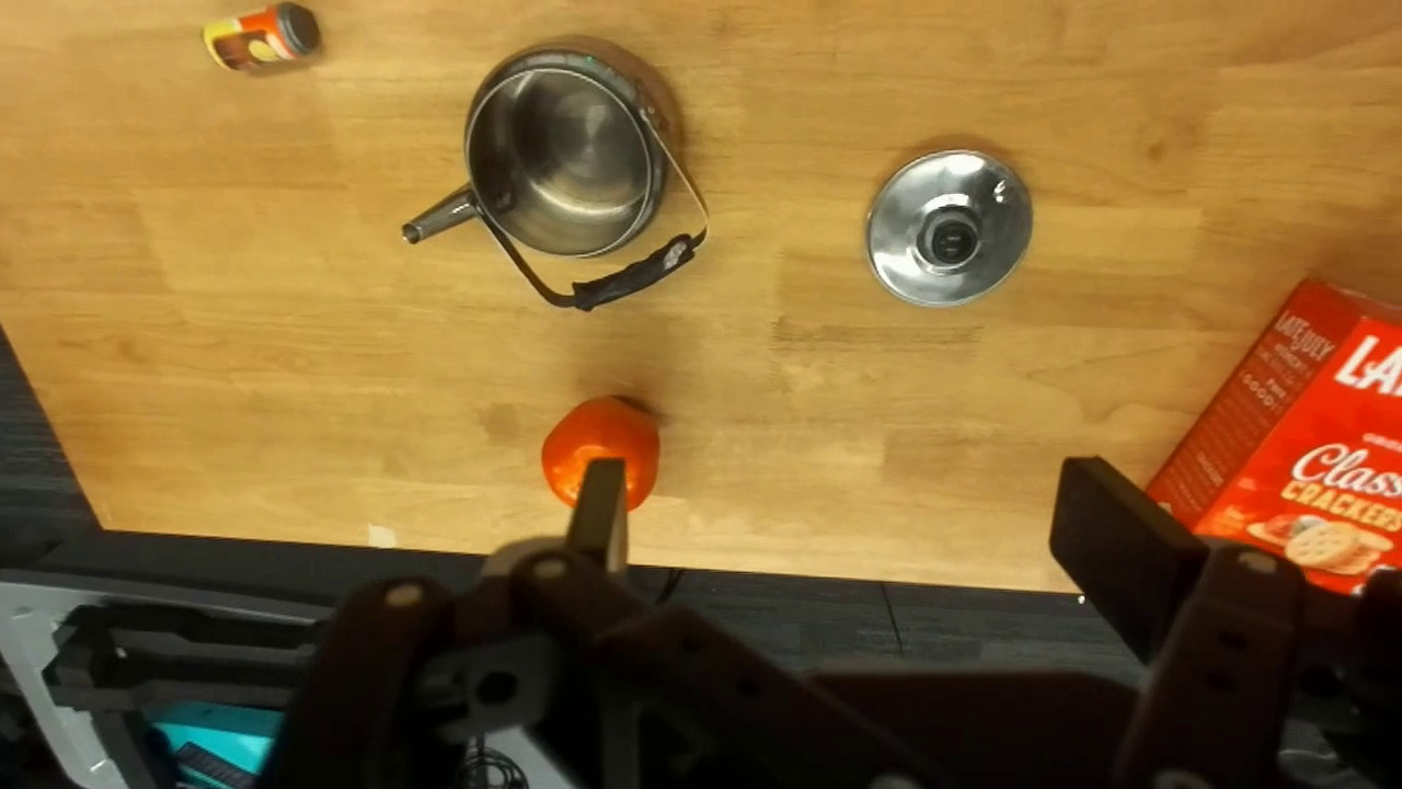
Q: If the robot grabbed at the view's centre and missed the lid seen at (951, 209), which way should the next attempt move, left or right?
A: right
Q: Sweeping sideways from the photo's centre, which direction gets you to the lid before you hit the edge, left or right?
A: right
